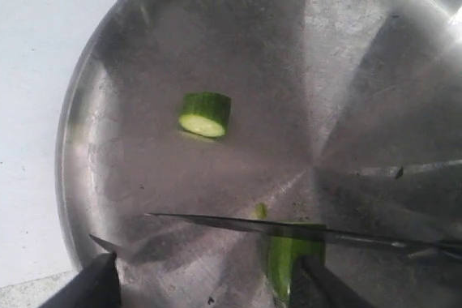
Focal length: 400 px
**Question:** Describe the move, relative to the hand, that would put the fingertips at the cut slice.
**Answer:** Left by 0.0 cm / up by 3.8 cm / forward by 6.5 cm

